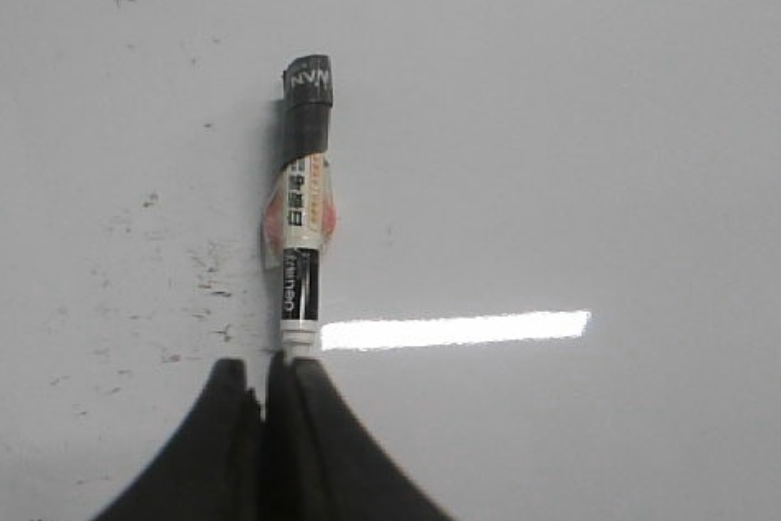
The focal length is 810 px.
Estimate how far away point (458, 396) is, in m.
0.329
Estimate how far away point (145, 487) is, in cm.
8.4
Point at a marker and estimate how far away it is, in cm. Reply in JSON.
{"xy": [308, 75], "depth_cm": 32.6}
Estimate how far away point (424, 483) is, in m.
0.322
